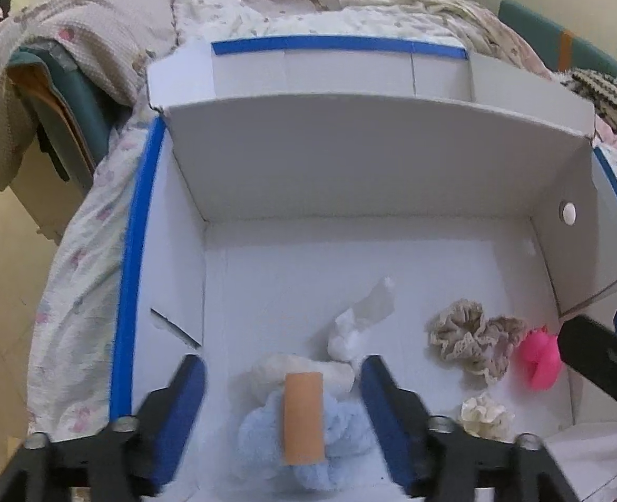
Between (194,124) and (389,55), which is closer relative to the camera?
(194,124)

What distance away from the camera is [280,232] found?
268 millimetres

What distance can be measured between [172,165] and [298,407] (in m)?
0.16

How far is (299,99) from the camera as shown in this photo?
0.17 m

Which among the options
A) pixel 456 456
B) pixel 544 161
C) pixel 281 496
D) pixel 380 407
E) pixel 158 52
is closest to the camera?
pixel 456 456

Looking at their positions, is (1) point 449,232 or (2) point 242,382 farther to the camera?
(1) point 449,232

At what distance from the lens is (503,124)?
0.611ft

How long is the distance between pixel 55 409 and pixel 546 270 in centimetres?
48.0

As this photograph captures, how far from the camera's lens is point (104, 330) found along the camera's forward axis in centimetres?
23.7

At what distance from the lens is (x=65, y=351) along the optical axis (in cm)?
21.7

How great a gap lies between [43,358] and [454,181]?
1.291 ft

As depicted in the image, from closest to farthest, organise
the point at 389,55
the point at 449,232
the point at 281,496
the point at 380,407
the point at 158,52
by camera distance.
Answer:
the point at 380,407
the point at 281,496
the point at 449,232
the point at 389,55
the point at 158,52

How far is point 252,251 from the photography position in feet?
0.85

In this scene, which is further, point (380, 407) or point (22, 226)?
point (22, 226)

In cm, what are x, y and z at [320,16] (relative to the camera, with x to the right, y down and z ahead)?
(5.2, -70.5, 79.0)

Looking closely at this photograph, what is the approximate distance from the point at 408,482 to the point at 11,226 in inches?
64.14

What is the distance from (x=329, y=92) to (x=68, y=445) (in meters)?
0.19

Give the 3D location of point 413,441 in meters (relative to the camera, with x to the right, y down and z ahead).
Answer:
(0.027, 0.047, 0.068)

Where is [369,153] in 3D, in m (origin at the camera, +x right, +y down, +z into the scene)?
(0.042, -0.066, 0.211)

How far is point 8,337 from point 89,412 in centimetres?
95.9

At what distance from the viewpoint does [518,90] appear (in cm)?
28.4

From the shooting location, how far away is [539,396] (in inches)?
8.15

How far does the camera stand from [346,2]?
2.905 ft
